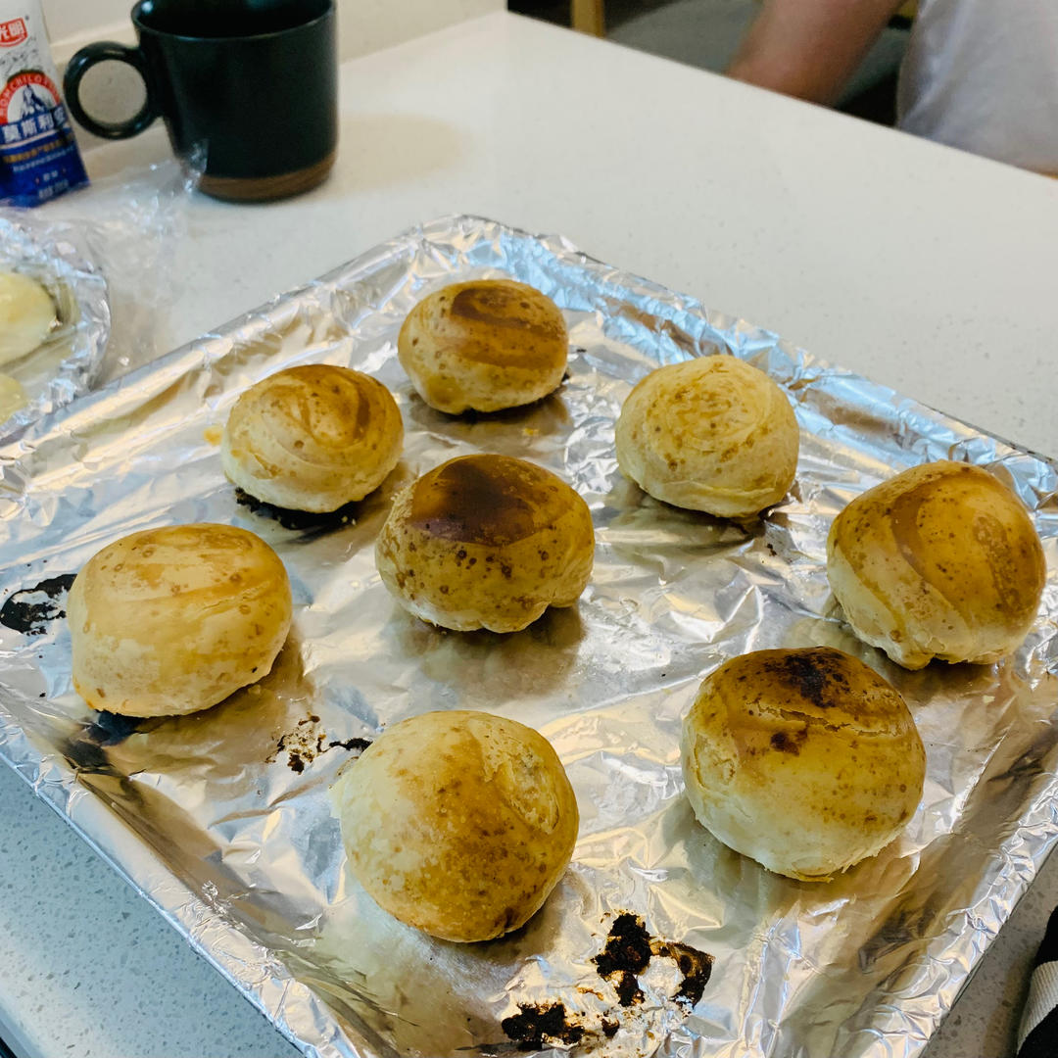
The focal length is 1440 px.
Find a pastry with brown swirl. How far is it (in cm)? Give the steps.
Position in the image: (801, 761)
Endpoints: (689, 712), (915, 807)
Apparent span = sqrt((915 - 689)**2 + (807 - 712)**2) = 245 px
Real span ~ 6.9 cm
Depth = focal length * real span / apparent span = 1440 * 6.9 / 245 = 40.6 cm
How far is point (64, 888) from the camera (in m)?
0.407
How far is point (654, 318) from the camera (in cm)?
59.2
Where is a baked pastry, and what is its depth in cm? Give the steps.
Position in the image: (458, 823)
Endpoints: (331, 790), (570, 853)
Apparent span = sqrt((570 - 331)**2 + (853 - 790)**2) = 247 px
Real span ~ 6.7 cm
Depth = focal length * real span / apparent span = 1440 * 6.7 / 247 = 39.1 cm
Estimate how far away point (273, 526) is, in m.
0.515
